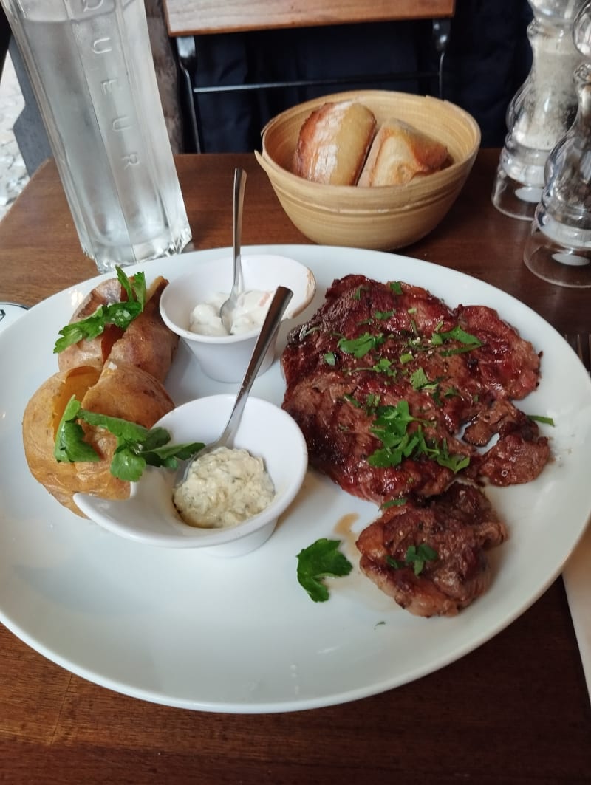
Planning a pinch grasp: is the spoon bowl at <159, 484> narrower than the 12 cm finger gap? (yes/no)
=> Yes.
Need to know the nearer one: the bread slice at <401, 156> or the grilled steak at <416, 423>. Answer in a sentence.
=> Of the bread slice at <401, 156> and the grilled steak at <416, 423>, nearest the camera position is the grilled steak.
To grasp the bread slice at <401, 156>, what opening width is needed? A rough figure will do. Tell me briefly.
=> The bread slice at <401, 156> is approximately 5 cm in width.
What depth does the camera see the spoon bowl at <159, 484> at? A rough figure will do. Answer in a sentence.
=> The spoon bowl at <159, 484> has a depth from the camera of 41 cm.
